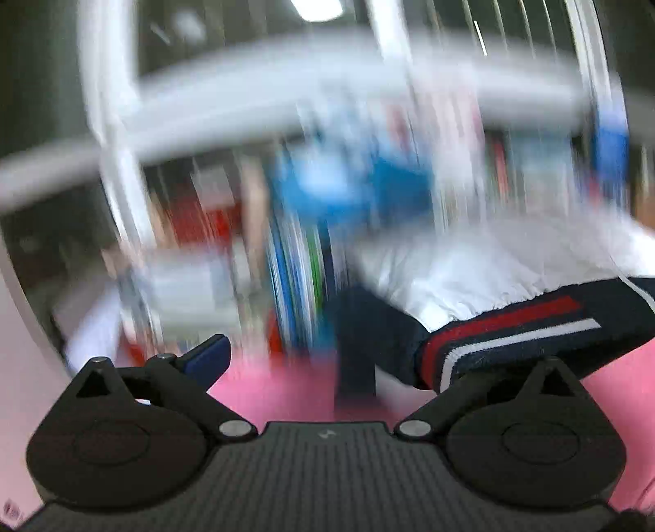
| point-to-point distance the point at <529, 389>–the point at <317, 458> (mm) | 59 |
| depth of the point at <238, 428> (mm) | 62 |
| closer to viewer the point at <529, 395> vs the point at <532, 468> | point at <532, 468> |
| lens-to-point at <529, 389> distance (mm) | 67 |
| camera range to the point at <89, 384> (mm) | 71 |
| the point at <529, 395> ↔ the point at <160, 384> distance (mm) | 104 |
| camera depth of the point at <317, 458> (mm) | 53 |
| dist the point at <532, 468> to the point at <238, 428> (mm) | 63 |
